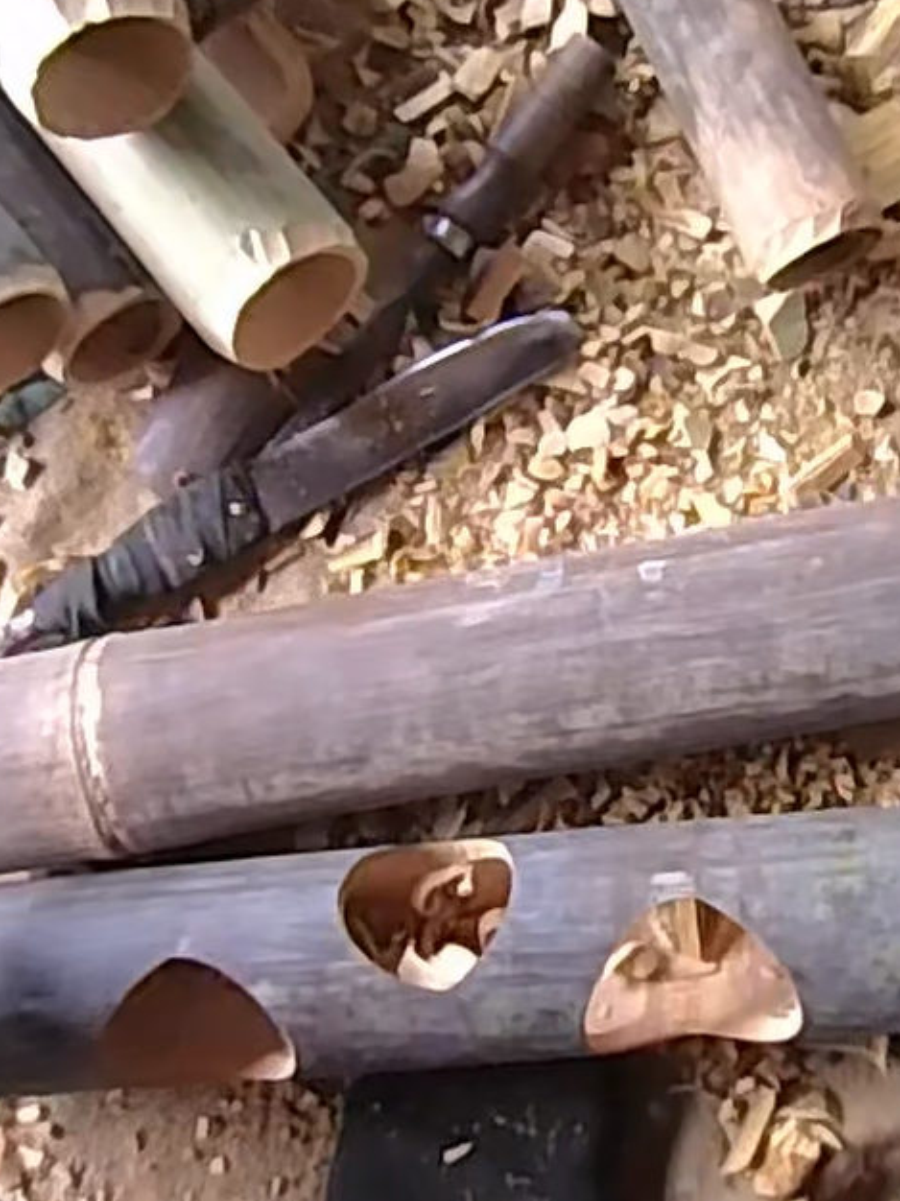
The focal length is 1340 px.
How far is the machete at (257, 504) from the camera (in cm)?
57.6
